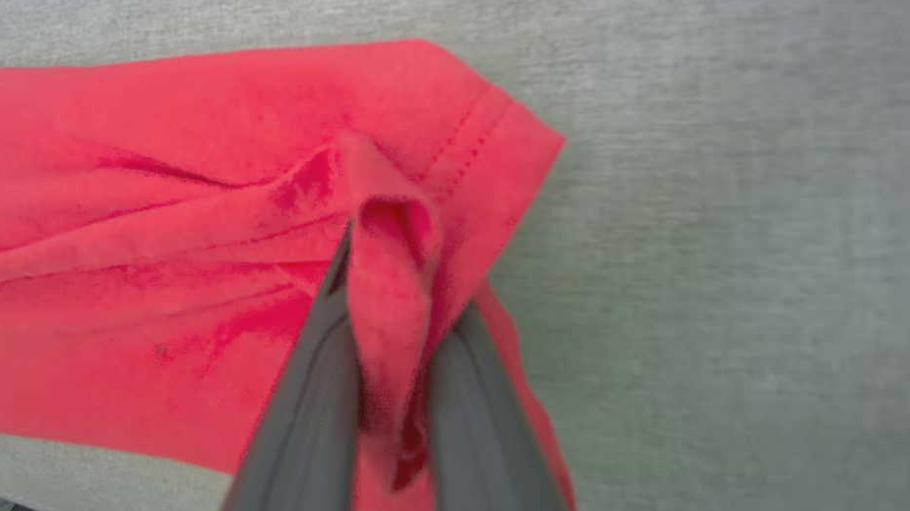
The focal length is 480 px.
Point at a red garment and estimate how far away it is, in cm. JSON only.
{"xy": [78, 221], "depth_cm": 15.7}
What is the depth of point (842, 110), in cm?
10.7
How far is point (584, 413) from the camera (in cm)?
12.2
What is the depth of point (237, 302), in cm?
14.4
